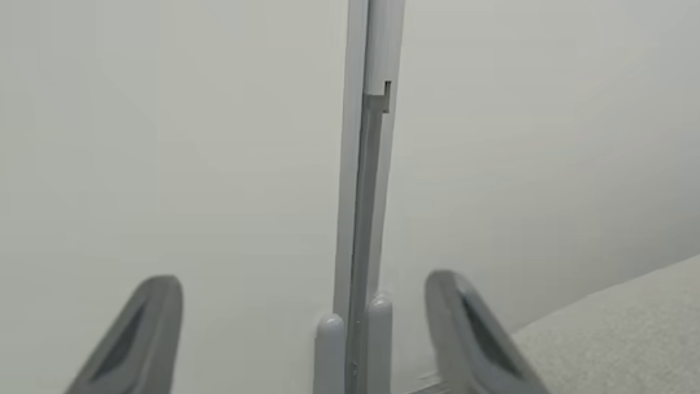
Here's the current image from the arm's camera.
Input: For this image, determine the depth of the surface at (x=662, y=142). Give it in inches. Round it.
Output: It's about 43 inches away.
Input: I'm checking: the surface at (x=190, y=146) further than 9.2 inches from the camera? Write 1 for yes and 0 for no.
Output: 1
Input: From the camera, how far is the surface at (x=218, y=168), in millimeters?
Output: The depth is 585 millimeters.
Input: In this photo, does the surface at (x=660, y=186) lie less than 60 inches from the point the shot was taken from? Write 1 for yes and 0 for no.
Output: 1
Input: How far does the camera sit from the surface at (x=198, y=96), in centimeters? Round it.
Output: I'd say 55 centimeters.
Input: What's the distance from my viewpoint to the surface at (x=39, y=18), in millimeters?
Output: It's roughly 458 millimeters from the lens.
